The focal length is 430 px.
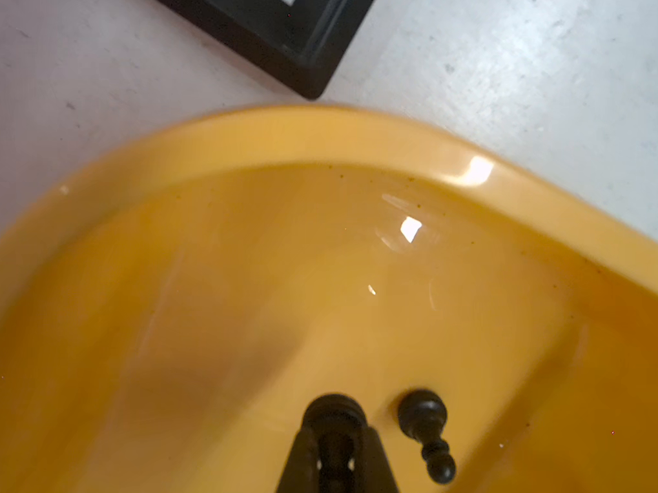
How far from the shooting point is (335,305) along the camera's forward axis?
128mm

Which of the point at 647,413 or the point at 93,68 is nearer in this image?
the point at 93,68

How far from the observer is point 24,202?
0.112 m

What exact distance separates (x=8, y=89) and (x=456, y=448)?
16.6cm

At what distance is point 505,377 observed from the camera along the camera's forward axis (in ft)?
0.473

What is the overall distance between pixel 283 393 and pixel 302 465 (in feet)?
0.182

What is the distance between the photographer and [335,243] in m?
0.120

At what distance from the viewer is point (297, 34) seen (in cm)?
8.6

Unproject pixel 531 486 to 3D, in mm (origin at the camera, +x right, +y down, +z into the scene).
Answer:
(68, 74, 151)

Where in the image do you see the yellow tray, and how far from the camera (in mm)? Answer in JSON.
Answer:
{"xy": [376, 136], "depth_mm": 47}

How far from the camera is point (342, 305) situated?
0.128m

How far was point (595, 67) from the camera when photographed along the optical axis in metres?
0.110

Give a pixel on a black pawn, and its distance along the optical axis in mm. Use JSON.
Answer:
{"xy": [334, 412], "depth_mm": 103}

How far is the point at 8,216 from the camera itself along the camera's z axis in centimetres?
11.3

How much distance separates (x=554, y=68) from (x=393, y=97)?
43mm

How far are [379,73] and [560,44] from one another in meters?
0.047

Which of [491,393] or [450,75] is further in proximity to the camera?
[491,393]

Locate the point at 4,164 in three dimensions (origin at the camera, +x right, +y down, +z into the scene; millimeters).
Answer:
(-81, -20, 108)

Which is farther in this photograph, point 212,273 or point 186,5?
point 212,273
